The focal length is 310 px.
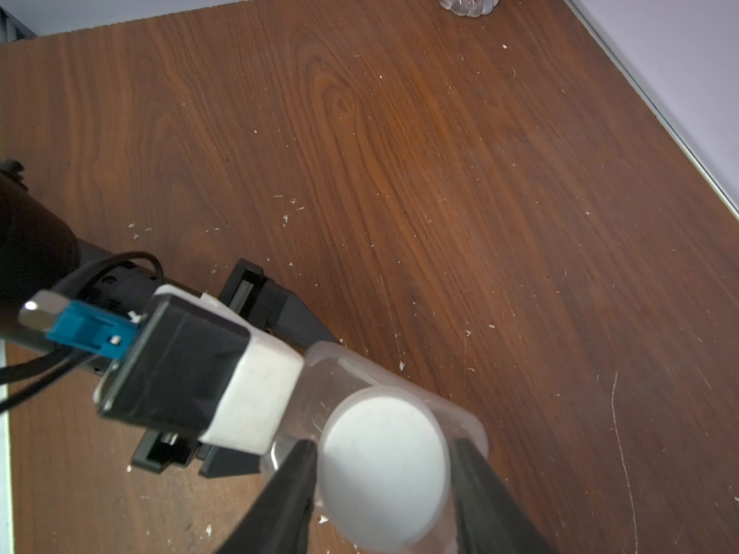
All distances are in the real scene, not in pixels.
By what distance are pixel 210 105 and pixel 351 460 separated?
1.211 feet

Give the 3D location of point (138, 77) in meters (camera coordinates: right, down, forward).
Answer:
(-0.248, -0.200, 0.335)

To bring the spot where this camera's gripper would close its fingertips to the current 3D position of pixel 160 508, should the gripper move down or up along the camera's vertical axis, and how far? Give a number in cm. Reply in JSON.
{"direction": "down", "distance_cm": 9.9}

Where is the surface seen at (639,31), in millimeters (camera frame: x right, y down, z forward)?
(349, -297, 402)

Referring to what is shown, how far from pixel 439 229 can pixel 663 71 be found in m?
0.37

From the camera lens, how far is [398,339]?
273 millimetres

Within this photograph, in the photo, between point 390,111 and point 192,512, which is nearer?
point 192,512

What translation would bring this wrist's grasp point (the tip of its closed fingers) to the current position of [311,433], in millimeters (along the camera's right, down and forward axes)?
(-23, 4, 21)

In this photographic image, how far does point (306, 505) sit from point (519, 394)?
0.800 ft

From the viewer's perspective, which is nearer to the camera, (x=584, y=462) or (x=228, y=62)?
(x=584, y=462)

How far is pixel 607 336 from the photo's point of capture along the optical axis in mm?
300

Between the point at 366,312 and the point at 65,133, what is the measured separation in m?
0.33

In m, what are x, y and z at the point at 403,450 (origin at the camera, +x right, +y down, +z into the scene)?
(0.010, 0.047, 0.089)

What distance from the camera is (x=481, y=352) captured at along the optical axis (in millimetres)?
278

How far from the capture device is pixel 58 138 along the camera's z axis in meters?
0.30

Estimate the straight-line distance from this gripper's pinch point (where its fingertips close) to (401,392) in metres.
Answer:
0.02

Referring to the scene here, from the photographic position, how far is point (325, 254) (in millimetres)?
291

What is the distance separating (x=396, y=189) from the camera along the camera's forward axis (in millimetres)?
325

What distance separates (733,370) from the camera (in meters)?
0.31

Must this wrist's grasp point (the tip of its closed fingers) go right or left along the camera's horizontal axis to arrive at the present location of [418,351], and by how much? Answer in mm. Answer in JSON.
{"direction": "right", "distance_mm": 43}

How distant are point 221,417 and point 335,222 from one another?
0.23 m

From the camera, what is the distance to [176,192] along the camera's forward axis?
0.29 meters

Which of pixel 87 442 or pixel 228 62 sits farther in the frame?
pixel 228 62

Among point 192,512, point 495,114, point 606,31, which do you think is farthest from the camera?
point 606,31

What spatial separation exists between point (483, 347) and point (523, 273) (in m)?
0.09

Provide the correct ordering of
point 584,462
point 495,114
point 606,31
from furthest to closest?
point 606,31, point 495,114, point 584,462

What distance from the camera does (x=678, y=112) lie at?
38.9cm
